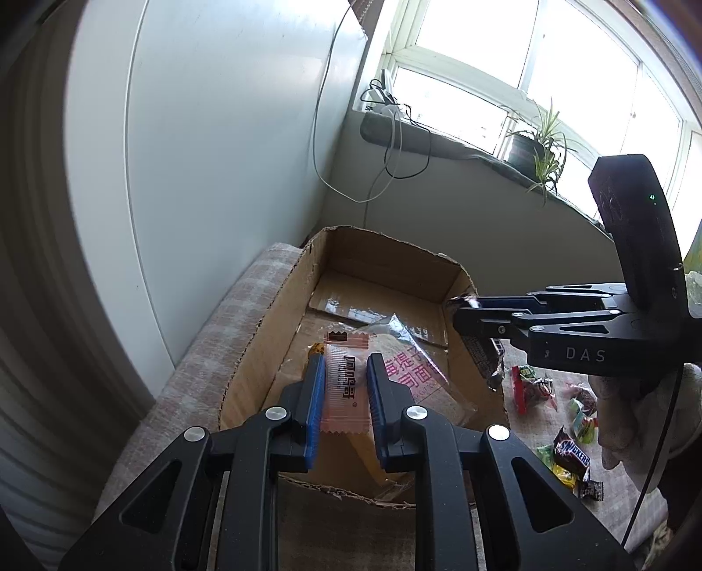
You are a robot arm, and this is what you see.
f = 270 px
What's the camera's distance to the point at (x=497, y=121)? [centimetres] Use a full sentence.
In this image, the depth of the point at (x=497, y=121) is roughly 105.6 centimetres.

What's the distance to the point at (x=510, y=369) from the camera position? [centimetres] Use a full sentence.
In camera coordinates, the point at (x=510, y=369) has a depth of 27.4 centimetres.

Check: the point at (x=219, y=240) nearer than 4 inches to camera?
nope

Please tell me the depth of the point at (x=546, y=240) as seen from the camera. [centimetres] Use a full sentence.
From the lens, the point at (x=546, y=240) is about 63.5 centimetres away.

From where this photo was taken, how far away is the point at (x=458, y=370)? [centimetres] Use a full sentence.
In this image, the depth of the point at (x=458, y=370) is roughly 23.2 centimetres.

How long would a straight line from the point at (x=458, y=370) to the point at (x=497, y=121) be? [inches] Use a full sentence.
The point at (x=458, y=370) and the point at (x=497, y=121) sit about 57.5 inches from each other.

